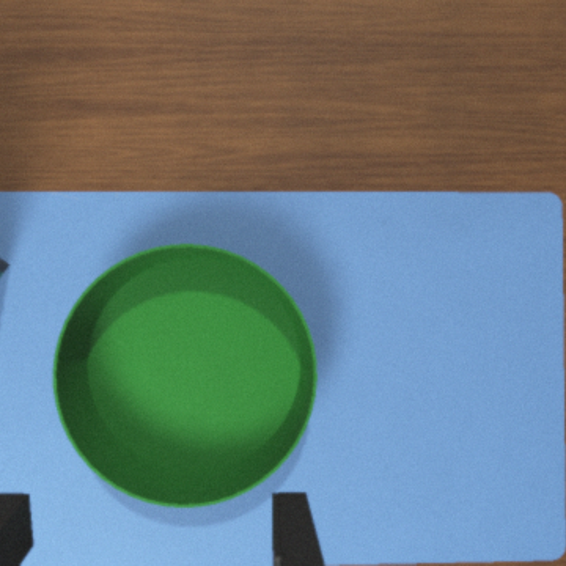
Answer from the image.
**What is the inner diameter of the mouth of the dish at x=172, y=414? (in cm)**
13.4

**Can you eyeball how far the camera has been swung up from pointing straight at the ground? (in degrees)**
4

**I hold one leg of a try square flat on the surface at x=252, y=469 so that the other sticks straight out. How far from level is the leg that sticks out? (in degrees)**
6

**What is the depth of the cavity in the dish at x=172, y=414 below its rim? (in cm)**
3.5

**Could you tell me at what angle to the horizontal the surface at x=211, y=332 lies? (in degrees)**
0

